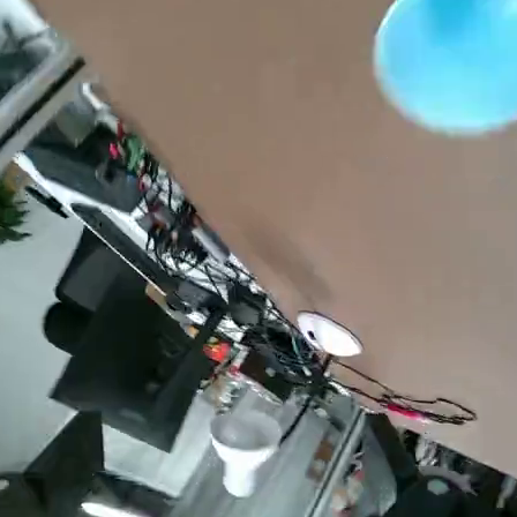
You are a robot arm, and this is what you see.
claw alignment to the flat blue disc located at <466, 54> (cm; use signs: + is right and up) = +11.2, +15.2
the flat blue disc located at <466, 54> ahead of fingertips along the gripper's pointing direction (cm) = 9.2
